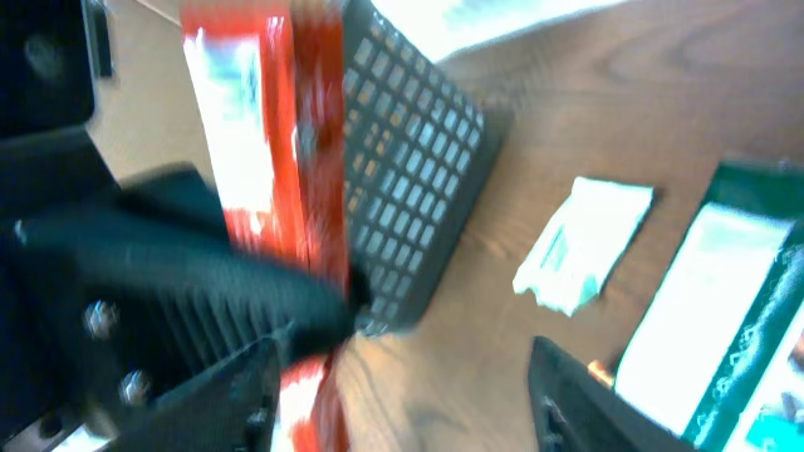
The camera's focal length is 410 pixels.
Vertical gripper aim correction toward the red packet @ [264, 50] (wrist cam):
up
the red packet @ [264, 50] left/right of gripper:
left
